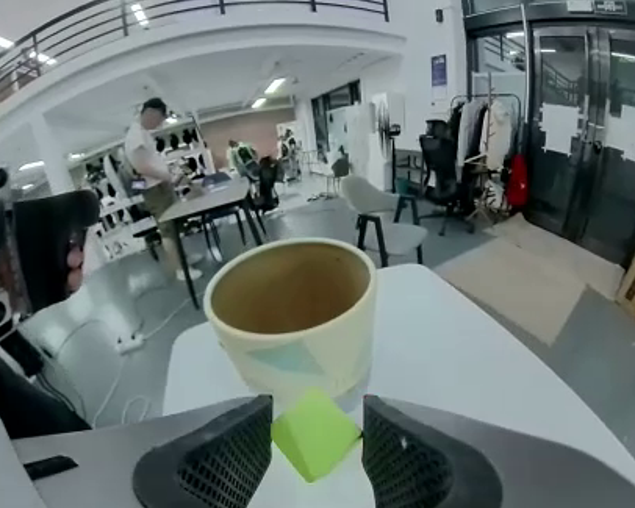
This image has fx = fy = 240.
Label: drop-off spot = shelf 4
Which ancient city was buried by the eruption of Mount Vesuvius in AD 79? Pompeii was buried by the eruption, along with nearby towns such as Herculaneum.
how far away is the round cream container at (291, 313) from the camera in this shot
Use feet. No need to be exact. 1
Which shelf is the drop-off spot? Shelf 4
Tell me how far it is between the round cream container at (291, 313) and the spot at pixel (441, 143). Use feet. No need to be exact. 8
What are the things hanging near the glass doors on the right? Clothes on a rack
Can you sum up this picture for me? A gripper holds a small green block in front of an open container on a white table, in a large workspace with desks, chairs and a person standing in the background.
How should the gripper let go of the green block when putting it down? Lower it first, then open gently
